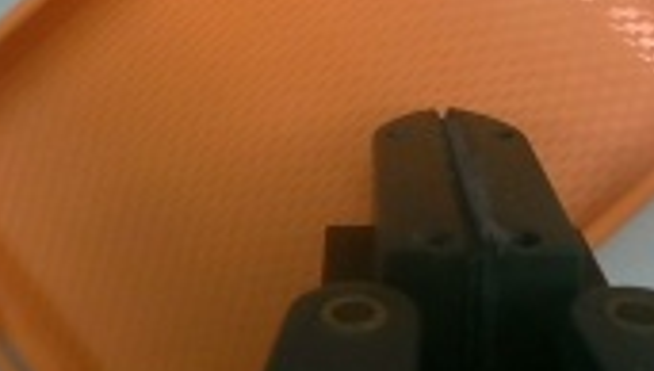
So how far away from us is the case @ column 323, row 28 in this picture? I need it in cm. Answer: 11.8
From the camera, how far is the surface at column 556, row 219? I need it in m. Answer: 0.079
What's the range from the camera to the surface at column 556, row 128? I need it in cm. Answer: 11.3
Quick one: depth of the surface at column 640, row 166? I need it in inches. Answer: 4.4
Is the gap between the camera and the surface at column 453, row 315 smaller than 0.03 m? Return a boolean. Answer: false
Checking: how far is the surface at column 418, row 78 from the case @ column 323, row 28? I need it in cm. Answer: 1.5
